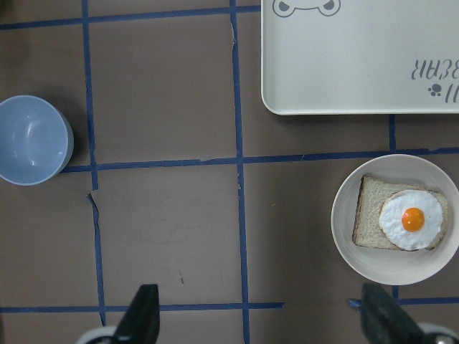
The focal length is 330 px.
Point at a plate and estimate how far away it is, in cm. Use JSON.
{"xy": [386, 266], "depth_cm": 52.0}
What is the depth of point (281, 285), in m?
0.540
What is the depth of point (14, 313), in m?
0.566
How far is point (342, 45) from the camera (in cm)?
51.6
